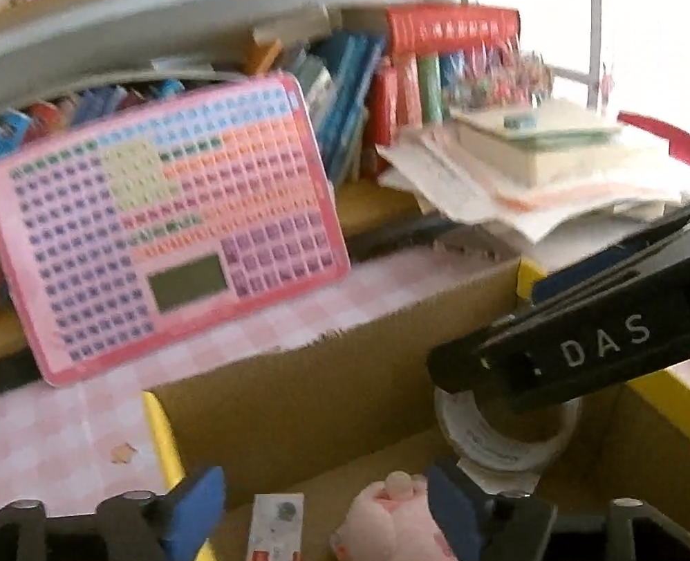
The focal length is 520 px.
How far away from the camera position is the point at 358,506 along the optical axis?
0.241 m

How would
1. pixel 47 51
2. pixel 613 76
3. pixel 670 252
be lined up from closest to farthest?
pixel 670 252, pixel 47 51, pixel 613 76

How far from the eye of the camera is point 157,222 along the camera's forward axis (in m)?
0.449

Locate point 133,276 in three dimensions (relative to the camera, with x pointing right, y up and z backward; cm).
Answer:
(-19.1, 0.7, -44.3)

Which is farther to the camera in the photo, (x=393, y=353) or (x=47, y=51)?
(x=47, y=51)

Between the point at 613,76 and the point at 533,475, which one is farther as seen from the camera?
the point at 613,76

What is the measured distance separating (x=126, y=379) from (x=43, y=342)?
87mm

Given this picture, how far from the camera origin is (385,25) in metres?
0.581

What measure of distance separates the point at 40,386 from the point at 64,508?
157 mm

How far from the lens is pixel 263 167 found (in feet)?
1.596

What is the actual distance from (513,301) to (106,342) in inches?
13.66

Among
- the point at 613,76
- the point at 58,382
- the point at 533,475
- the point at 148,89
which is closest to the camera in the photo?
the point at 533,475

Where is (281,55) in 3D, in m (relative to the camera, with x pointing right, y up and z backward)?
(-0.067, 0.247, -0.526)

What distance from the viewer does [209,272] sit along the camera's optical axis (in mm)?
472

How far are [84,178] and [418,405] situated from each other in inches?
13.54

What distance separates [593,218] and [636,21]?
92.1 cm

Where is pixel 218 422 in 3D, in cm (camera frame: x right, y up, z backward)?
(-6.8, -7.6, -26.6)

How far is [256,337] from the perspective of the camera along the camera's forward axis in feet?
1.525

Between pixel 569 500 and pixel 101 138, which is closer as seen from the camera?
pixel 569 500

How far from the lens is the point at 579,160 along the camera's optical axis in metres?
0.473

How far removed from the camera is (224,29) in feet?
1.949

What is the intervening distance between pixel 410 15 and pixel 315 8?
0.115 metres

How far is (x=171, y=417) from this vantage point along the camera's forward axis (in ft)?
0.823
